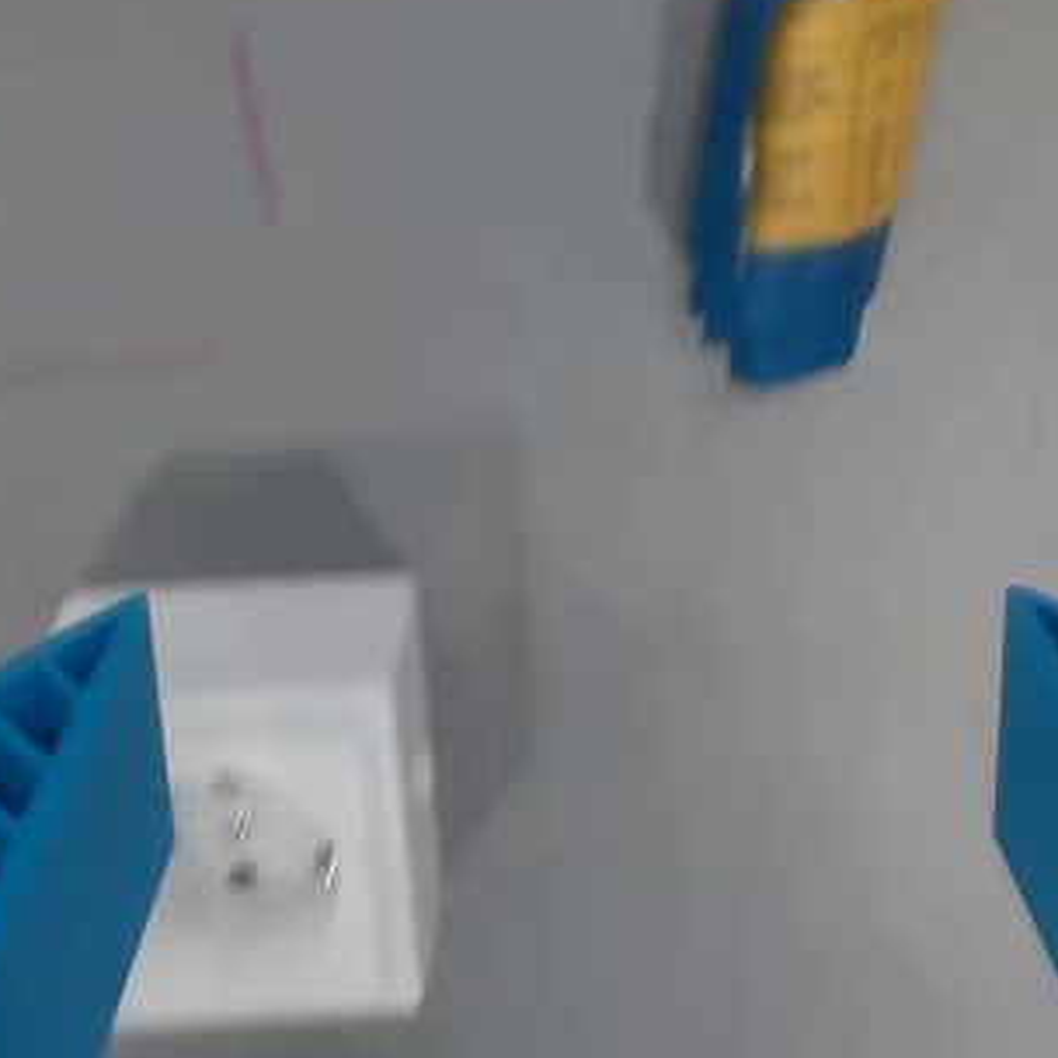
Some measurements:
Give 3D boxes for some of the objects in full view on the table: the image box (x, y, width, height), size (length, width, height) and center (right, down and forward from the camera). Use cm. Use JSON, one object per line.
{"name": "white box", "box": [59, 459, 383, 575], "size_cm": [8.4, 6.2, 5.1], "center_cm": [-4.8, 3.7, 36.7]}

